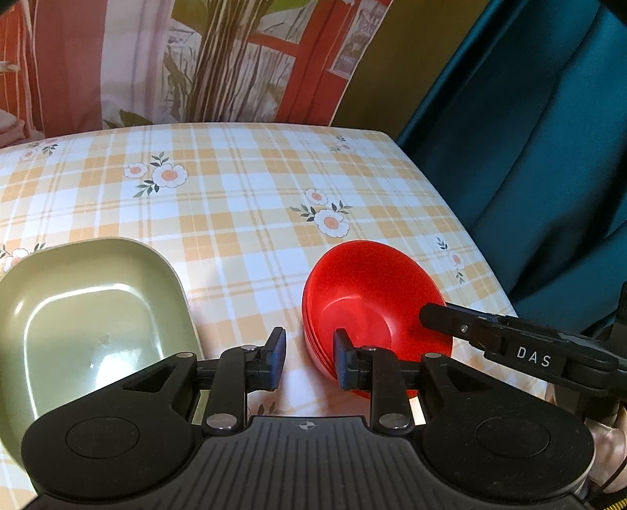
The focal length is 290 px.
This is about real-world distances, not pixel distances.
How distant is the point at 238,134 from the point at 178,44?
153 mm

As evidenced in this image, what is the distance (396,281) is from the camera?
201 mm

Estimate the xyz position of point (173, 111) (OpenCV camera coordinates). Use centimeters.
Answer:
(-18.8, -21.7, 35.1)

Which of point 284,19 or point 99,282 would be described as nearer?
point 99,282

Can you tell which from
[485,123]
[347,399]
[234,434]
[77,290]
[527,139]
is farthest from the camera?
[485,123]

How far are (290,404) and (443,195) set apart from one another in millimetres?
394

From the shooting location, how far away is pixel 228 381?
0.075 m

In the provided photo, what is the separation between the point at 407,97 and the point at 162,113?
0.465 metres

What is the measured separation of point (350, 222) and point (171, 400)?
26.0 cm

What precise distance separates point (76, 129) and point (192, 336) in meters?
0.390

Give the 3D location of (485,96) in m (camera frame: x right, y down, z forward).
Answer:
(0.277, -0.254, 0.329)

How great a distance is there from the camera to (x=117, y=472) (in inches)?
1.43

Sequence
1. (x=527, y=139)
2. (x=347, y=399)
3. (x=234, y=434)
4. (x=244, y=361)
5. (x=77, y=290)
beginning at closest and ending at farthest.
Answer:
(x=234, y=434)
(x=244, y=361)
(x=77, y=290)
(x=347, y=399)
(x=527, y=139)

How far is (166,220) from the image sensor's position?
226 millimetres

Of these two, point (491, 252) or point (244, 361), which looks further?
point (491, 252)

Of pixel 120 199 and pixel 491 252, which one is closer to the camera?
pixel 120 199

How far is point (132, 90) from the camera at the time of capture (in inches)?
11.54

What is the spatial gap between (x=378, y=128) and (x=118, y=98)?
0.486 meters

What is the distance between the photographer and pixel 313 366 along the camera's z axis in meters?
0.202

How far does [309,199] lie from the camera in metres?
0.297

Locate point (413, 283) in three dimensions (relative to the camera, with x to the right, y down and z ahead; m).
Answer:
(0.077, 0.015, 0.198)

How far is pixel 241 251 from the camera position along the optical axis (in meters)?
0.236

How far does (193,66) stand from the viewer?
30.0cm
